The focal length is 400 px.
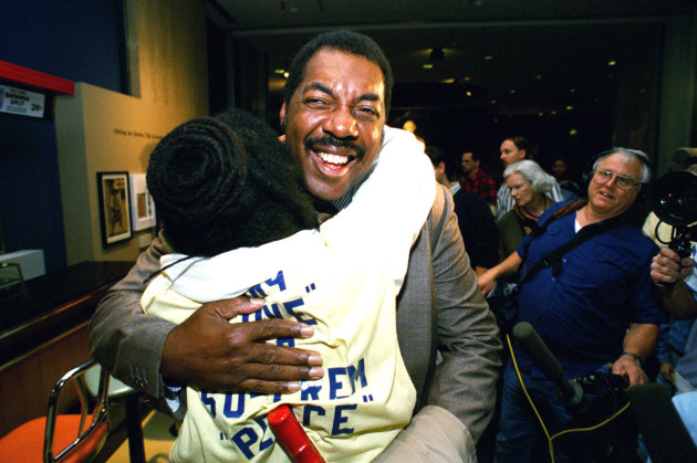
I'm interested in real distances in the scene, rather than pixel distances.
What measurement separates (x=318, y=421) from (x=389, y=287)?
0.25m

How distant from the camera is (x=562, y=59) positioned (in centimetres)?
862

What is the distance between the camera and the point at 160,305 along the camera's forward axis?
0.76m

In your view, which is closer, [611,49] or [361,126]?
[361,126]

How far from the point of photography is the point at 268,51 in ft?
26.2

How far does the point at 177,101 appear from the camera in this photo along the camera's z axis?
461cm

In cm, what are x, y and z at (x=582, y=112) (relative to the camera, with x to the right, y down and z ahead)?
(934, -477, 1584)

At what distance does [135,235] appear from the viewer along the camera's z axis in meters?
3.72

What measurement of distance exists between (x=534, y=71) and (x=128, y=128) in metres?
9.54

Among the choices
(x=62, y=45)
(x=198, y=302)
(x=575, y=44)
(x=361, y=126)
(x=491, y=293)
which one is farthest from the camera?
(x=575, y=44)

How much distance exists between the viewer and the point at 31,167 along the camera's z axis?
2.96m

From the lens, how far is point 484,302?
1.03 meters

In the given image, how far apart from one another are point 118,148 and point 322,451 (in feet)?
11.6

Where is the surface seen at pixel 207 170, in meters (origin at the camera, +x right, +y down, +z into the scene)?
(-0.22, -0.09, 0.62)

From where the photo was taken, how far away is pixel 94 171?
10.3ft

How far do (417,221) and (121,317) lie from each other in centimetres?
71

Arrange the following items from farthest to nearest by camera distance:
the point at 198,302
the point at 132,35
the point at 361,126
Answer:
1. the point at 132,35
2. the point at 361,126
3. the point at 198,302

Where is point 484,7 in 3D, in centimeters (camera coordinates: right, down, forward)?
(206, -342, 604)

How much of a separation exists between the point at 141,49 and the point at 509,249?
3955mm

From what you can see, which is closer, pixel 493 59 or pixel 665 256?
pixel 665 256

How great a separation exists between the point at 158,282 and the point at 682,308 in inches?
81.6

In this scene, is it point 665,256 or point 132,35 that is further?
point 132,35

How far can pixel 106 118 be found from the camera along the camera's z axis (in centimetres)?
325
